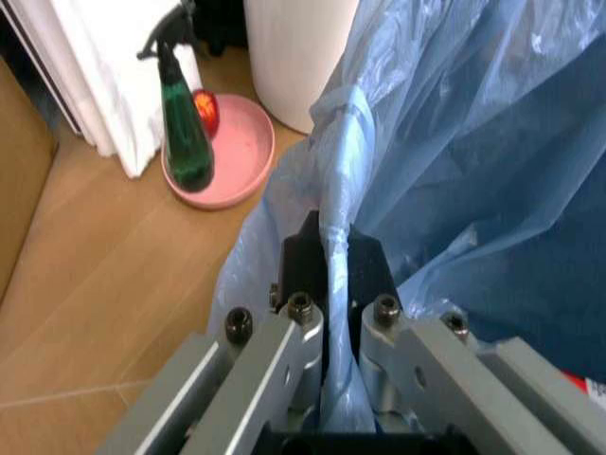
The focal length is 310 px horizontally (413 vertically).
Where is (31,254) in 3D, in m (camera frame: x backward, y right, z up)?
(-0.494, -0.441, -0.032)

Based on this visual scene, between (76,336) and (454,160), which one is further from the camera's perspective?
(76,336)

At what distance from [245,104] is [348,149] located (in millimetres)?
557

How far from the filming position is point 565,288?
210 millimetres

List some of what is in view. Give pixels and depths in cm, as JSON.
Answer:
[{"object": "light-blue bag", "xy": [454, 153], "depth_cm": 20.4}]

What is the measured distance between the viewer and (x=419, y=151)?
0.650 feet

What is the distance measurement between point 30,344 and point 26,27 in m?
0.343

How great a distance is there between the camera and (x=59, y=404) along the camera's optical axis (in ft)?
1.328

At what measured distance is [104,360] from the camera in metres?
0.430

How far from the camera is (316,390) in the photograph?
9.6cm

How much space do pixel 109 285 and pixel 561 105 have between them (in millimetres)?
556

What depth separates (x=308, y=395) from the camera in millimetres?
95

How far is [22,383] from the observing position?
1.357 feet

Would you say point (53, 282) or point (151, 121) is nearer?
point (53, 282)

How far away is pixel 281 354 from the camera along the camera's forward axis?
0.246 ft

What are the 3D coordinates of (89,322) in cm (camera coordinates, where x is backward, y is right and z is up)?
(-45.1, -31.6, -10.5)

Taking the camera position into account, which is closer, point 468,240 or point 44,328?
point 468,240

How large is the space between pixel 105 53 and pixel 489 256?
52.4cm
